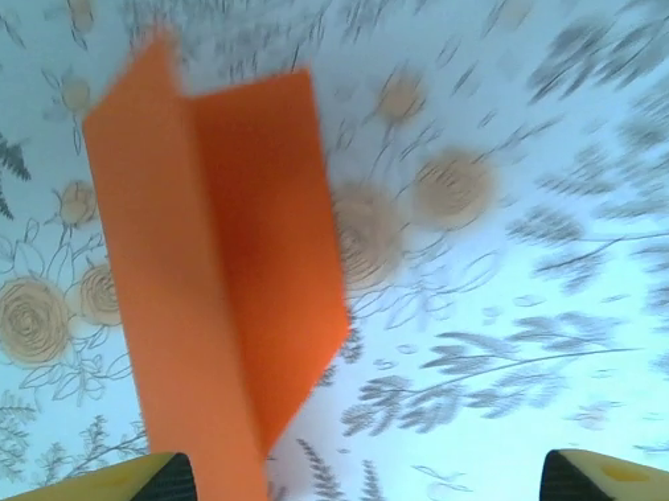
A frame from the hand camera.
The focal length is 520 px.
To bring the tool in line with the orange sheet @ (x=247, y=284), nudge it left.
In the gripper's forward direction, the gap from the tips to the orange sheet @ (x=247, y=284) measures 114 mm.
